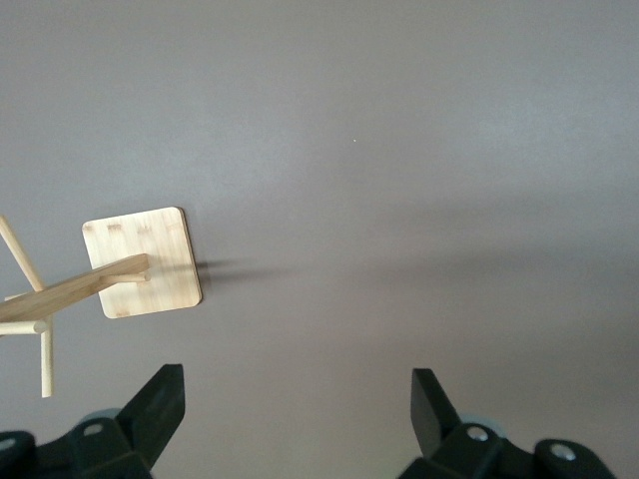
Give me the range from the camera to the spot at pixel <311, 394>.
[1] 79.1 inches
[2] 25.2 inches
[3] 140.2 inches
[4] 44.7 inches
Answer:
2
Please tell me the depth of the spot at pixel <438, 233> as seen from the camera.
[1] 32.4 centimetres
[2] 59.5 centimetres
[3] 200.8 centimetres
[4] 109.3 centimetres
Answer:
2
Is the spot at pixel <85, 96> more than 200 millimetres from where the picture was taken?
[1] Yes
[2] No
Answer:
1
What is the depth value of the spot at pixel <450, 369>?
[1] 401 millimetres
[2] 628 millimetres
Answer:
2
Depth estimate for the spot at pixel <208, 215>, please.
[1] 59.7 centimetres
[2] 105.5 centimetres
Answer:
1
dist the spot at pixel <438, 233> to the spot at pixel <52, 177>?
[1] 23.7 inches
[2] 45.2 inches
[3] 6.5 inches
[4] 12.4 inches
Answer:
1
